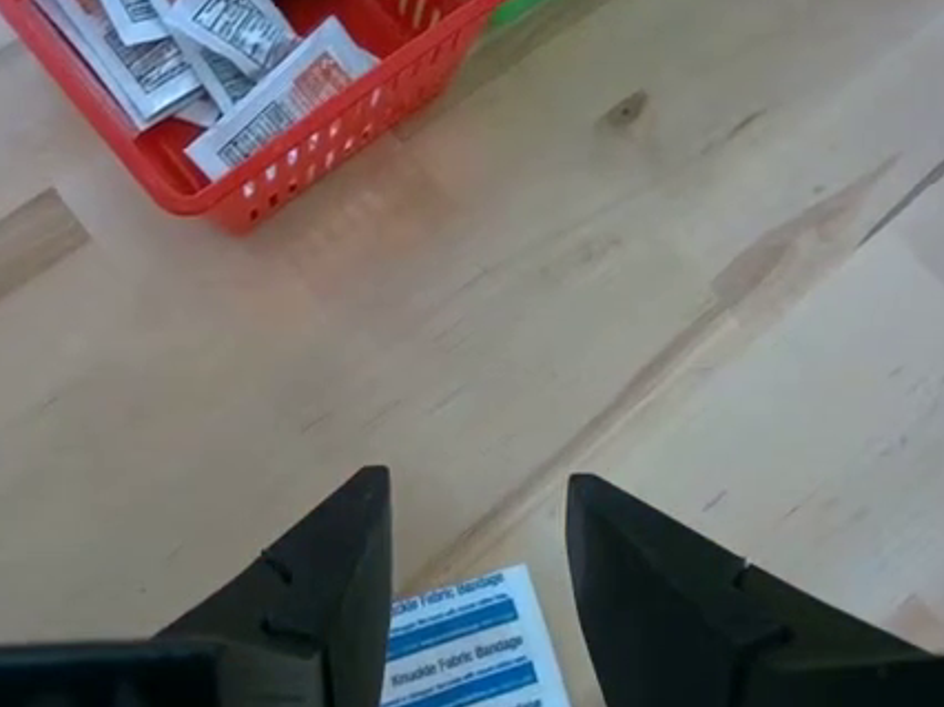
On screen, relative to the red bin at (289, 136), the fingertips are lower.
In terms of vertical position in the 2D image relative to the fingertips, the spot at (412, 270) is further up.
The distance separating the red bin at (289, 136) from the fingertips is 11 centimeters.
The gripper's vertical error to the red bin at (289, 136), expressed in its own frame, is 5 centimeters up.
